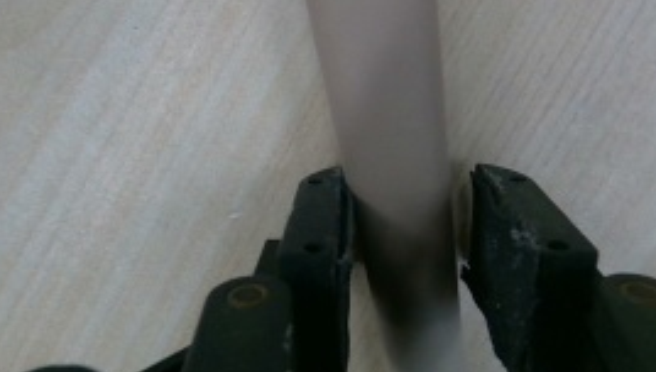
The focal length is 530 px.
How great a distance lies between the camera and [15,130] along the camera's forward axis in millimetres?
110

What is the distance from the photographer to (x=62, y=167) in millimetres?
111

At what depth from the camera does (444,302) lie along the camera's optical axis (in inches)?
3.57

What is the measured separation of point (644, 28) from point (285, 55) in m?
0.07

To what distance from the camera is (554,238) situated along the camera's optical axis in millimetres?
69

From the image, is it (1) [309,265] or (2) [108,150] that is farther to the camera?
(2) [108,150]

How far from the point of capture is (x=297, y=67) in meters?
0.11

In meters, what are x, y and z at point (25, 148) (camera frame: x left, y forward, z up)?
(0.060, 0.111, 0.008)

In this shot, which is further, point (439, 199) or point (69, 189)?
point (69, 189)

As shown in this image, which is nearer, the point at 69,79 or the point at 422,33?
the point at 422,33

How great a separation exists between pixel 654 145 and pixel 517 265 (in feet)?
0.20

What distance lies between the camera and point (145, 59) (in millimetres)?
106

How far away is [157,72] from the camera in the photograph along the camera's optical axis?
10.7 centimetres

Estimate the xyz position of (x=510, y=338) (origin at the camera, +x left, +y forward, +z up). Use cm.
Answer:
(-2.6, 7.5, -2.2)

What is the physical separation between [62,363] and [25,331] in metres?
0.01

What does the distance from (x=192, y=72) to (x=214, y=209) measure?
0.092 ft

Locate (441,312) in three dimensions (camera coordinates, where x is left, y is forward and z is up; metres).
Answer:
(-0.020, 0.091, -0.022)

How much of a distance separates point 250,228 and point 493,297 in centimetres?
5.3

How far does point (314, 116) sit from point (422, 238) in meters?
0.04

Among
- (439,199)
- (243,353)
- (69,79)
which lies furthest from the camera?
(69,79)

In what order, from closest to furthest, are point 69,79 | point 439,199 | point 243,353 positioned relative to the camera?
point 243,353, point 439,199, point 69,79

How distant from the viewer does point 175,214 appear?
0.371 feet

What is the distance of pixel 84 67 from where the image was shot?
107 millimetres
